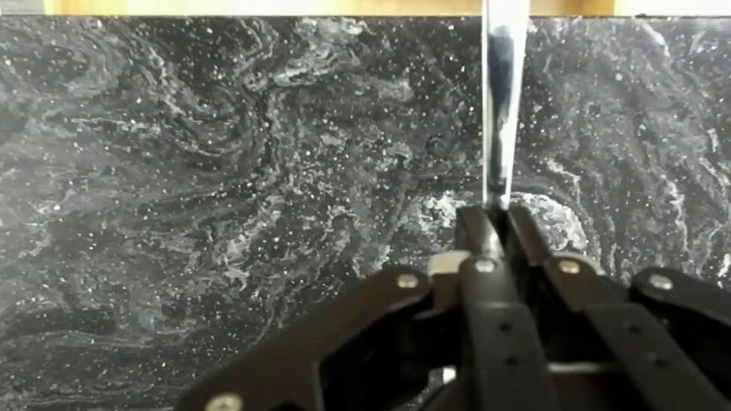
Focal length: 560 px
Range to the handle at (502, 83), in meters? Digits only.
0.147
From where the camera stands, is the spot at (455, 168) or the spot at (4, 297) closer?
spot at (455, 168)
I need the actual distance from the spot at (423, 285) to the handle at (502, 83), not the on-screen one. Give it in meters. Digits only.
0.062
